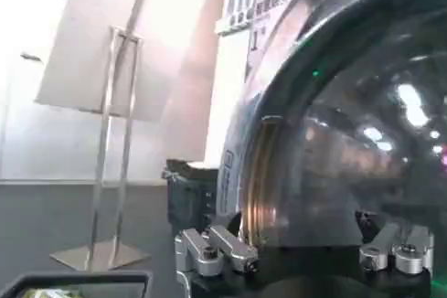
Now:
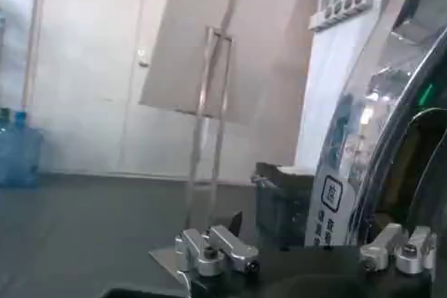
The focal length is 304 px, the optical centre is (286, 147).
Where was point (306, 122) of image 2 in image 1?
[215, 120]
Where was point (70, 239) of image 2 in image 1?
out of view
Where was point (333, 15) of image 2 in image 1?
[236, 22]
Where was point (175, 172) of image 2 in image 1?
[73, 175]
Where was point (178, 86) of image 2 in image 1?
[81, 85]
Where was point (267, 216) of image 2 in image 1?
[179, 209]
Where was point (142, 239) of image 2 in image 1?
[40, 244]
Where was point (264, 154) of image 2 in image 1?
[174, 150]
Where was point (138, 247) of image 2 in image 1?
[37, 252]
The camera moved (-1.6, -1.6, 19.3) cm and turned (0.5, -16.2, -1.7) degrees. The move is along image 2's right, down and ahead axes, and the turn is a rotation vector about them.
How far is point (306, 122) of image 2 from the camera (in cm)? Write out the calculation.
Match in image 1: (215, 120)
Lens distortion: small
Corrected for the turn = (215, 120) rotated by (-0.5, 16.2, 1.7) degrees = (303, 123)
Disparity in x = 303 − 306 = -3 px, too small to triangulate
Depth by eye ≈ 208.1 cm
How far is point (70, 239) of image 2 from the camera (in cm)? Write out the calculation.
Match in image 1: out of view, so can't triangulate
Depth by eye ≈ 144.1 cm
